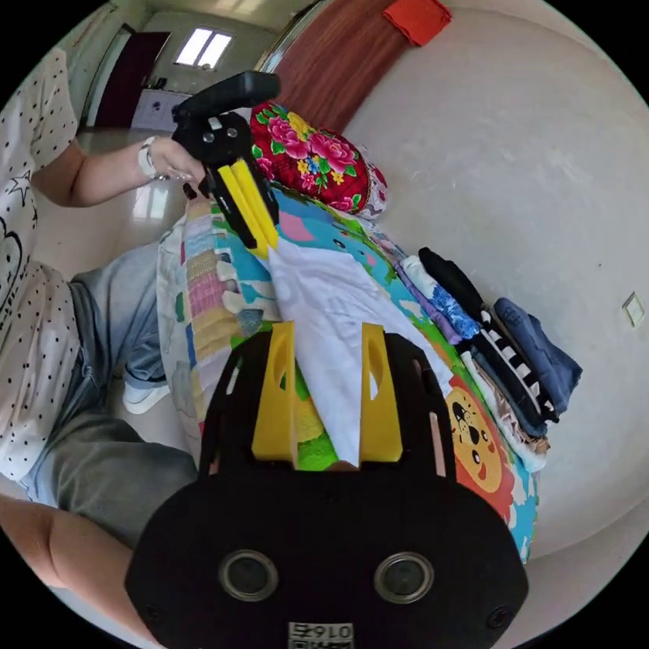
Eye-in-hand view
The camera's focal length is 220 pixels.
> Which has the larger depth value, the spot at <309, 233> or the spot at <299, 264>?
the spot at <309, 233>
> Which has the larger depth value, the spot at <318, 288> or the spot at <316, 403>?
the spot at <318, 288>
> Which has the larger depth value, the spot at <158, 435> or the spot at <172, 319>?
the spot at <158, 435>
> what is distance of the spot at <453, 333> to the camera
82.8 cm
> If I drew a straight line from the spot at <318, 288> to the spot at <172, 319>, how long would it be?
38.5 cm
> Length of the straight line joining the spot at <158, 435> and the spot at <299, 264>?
92.0 cm
